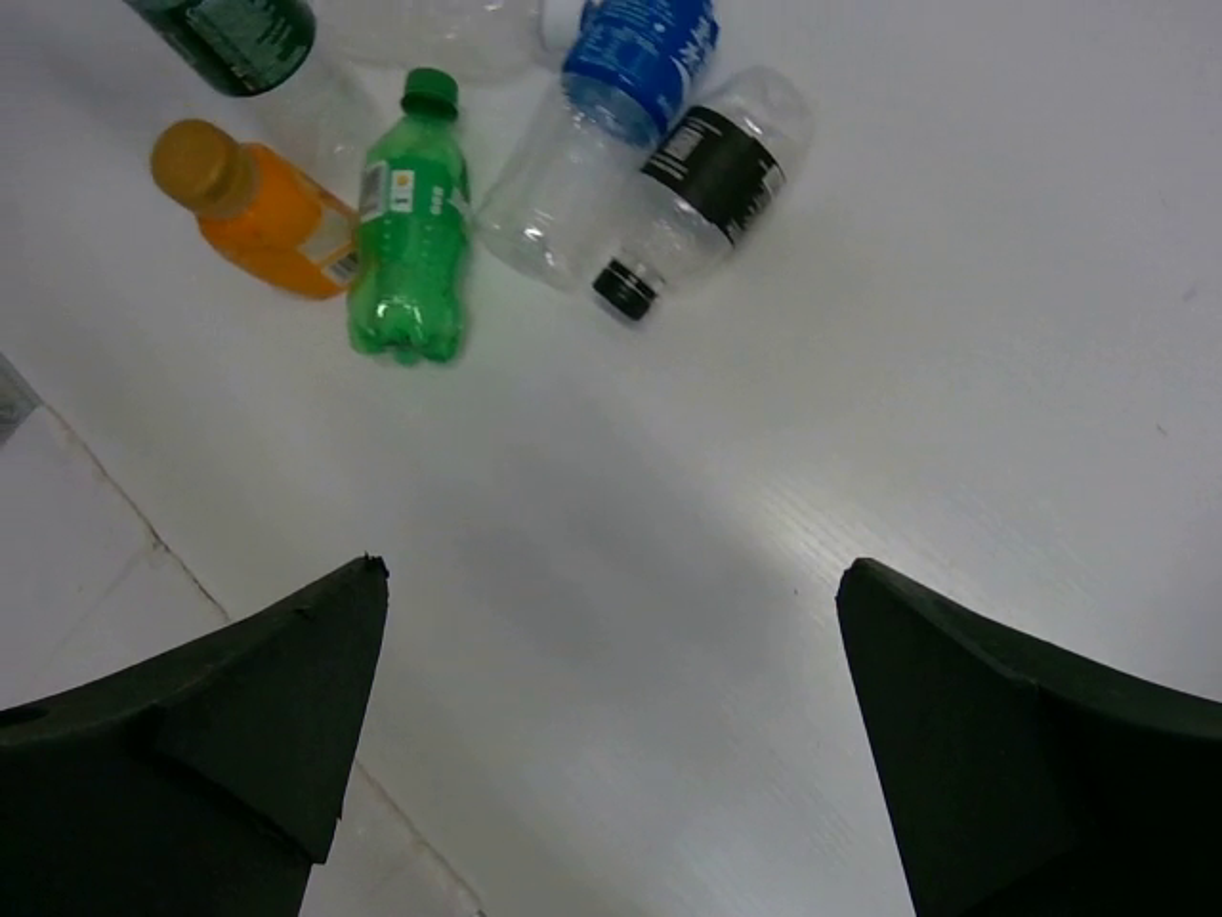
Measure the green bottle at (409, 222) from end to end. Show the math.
Actual span ≈ 15.8 cm
Edge pixels: (405, 361), (415, 71)
Span in the image = sqrt((415 - 405)^2 + (361 - 71)^2) = 290 px
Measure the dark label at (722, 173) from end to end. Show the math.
Actual span ≈ 5.8 cm
Edge pixels: (672, 134), (765, 208)
Span in the image = sqrt((765 - 672)^2 + (208 - 134)^2) = 119 px
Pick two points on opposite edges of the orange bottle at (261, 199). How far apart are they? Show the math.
Actual span ≈ 5.8 cm
Edge pixels: (222, 255), (289, 162)
Span in the image = sqrt((289 - 222)^2 + (255 - 162)^2) = 115 px
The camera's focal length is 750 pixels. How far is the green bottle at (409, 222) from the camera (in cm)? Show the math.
Distance from the camera = focal length * actual span / span in the image = 750 * 15.8 / 290 = 40.9 cm
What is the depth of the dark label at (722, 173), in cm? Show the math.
Distance from the camera = focal length * actual span / span in the image = 750 * 5.8 / 119 = 36.6 cm
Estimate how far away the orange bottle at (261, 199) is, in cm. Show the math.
Distance from the camera = focal length * actual span / span in the image = 750 * 5.8 / 115 = 37.8 cm
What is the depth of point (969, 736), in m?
0.10
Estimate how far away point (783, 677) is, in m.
0.38
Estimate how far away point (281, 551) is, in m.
0.43
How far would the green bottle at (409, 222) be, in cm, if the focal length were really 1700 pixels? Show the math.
Distance from the camera = focal length * actual span / span in the image = 1700 * 15.8 / 290 = 92.6 cm
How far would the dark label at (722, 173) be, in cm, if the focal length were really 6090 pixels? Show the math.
Distance from the camera = focal length * actual span / span in the image = 6090 * 5.8 / 119 = 296.8 cm
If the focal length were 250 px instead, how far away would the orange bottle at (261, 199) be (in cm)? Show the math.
Distance from the camera = focal length * actual span / span in the image = 250 * 5.8 / 115 = 12.6 cm
